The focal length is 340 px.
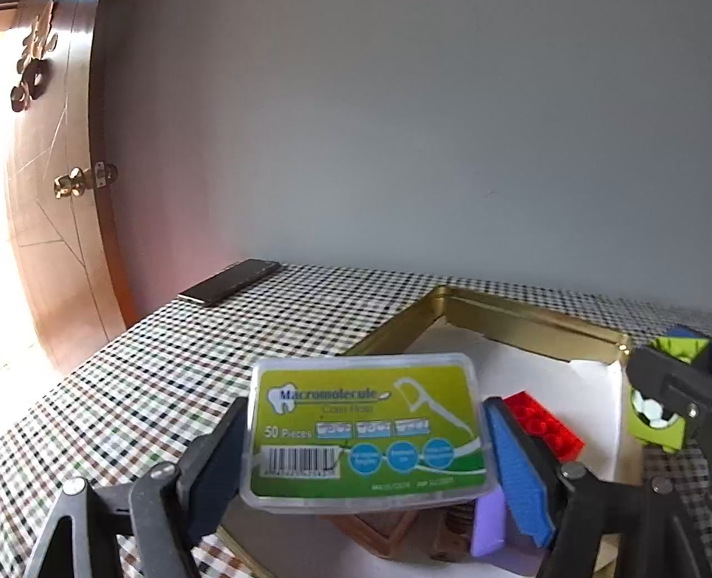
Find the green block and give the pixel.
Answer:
(656, 421)

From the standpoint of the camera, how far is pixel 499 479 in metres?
0.086

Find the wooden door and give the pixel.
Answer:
(55,199)

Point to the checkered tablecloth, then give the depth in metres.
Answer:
(155,377), 0.273 metres

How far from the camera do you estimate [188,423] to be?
0.221 meters

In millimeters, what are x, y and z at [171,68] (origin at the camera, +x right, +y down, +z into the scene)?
(-374, -452, 505)

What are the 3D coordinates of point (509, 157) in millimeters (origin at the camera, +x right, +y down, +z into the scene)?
(208, -184, 408)

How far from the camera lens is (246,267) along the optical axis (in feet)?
1.700

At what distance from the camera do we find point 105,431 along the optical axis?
20.1cm

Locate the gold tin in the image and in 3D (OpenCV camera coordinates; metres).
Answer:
[523,316], at (0.151, 0.023, 0.282)

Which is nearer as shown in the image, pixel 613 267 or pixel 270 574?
pixel 270 574

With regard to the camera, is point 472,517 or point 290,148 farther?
point 290,148

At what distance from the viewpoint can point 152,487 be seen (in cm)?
6.0

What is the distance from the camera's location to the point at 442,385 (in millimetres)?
104

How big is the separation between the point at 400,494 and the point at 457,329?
0.853 feet

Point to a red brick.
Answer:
(545, 424)

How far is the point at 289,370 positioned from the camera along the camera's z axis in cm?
10.9

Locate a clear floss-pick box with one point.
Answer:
(364, 430)

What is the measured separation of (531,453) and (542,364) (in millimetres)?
230

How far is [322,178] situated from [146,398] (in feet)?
1.296

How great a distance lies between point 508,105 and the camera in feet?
1.250

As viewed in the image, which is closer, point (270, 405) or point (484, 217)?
point (270, 405)

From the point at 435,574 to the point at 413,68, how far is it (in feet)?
1.746
